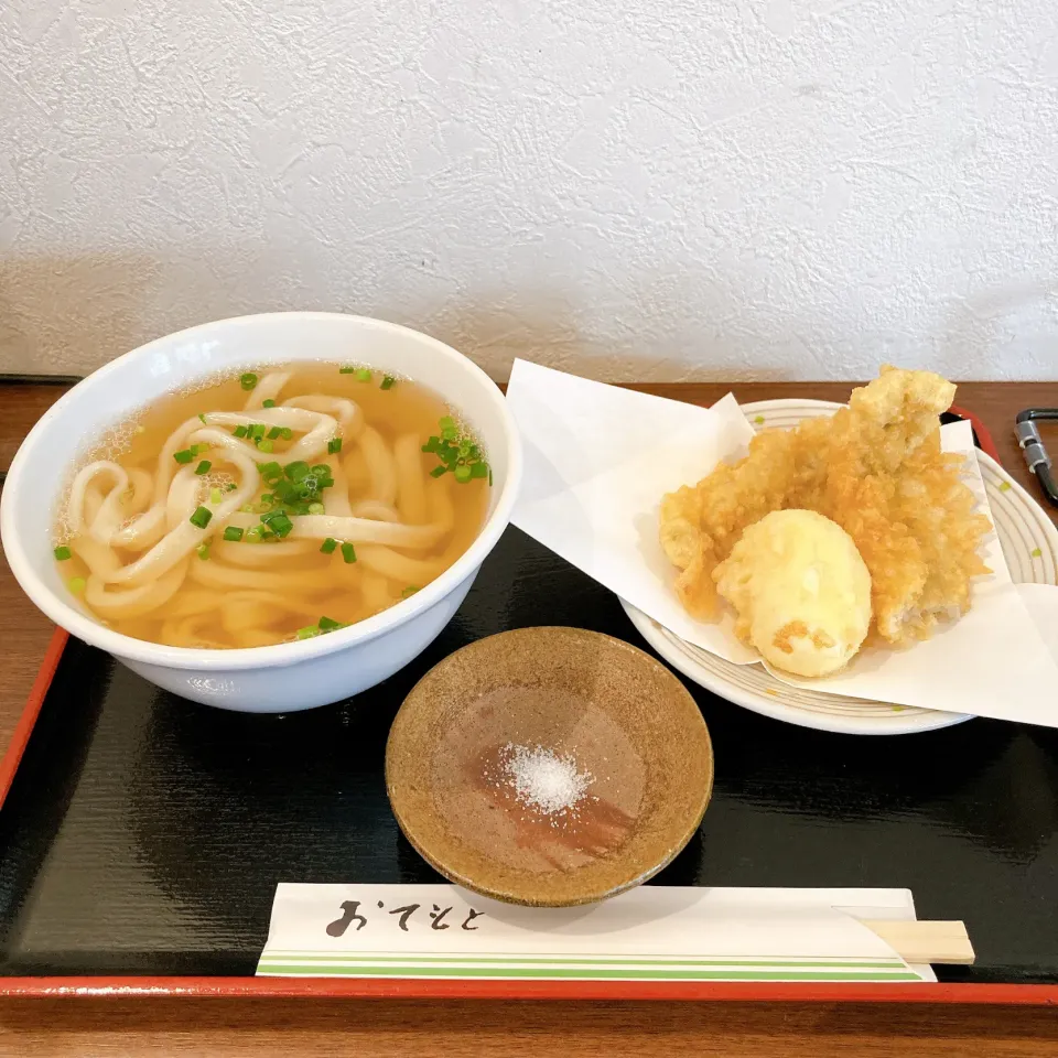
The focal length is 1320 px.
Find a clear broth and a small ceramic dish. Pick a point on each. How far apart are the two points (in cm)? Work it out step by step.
Clear broth: at (280, 569), depth ≈ 42.8 cm
Small ceramic dish: at (549, 767), depth ≈ 40.0 cm
Gap across the image ≈ 10.5 cm
Depth gap = 42.8 - 40.0 = 2.8 cm
Straight-line distance = √(gap across the image² + depth gap²) = √(10.5² + 2.8²) = 10.9 cm
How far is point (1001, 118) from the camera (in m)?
0.47
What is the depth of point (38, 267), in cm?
52.4
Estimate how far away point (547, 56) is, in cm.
45.7
